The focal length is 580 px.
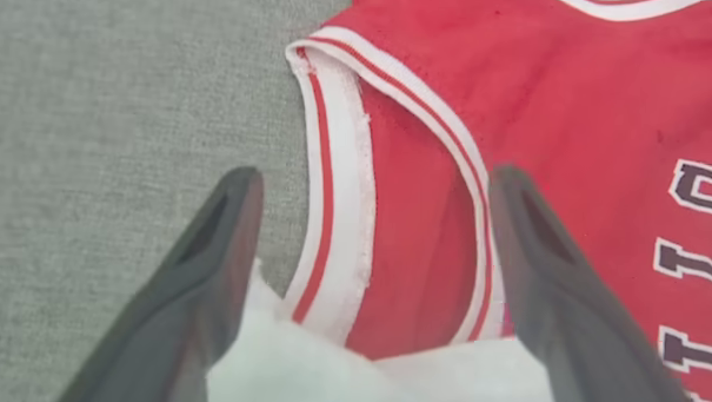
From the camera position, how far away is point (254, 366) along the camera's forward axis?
0.516ft

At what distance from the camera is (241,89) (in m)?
0.209

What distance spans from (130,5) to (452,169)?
0.444 ft

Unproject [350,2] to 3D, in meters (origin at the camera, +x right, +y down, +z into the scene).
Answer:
(-0.003, -0.085, 0.240)

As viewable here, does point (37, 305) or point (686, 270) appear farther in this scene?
point (686, 270)

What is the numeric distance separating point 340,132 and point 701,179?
0.491 feet

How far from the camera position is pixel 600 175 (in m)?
0.219

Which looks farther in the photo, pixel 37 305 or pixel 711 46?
pixel 711 46

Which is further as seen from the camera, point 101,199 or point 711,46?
point 711,46

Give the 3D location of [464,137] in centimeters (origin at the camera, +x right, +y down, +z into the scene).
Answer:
(3.9, -2.3, 20.5)

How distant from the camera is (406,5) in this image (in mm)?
233

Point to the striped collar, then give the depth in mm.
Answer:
[339,208], 192 mm

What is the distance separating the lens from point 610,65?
0.241 metres

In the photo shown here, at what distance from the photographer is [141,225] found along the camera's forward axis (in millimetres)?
181

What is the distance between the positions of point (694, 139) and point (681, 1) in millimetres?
75

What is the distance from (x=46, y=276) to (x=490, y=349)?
0.416 feet

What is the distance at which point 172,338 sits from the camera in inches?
2.89

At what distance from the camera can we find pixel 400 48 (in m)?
0.218
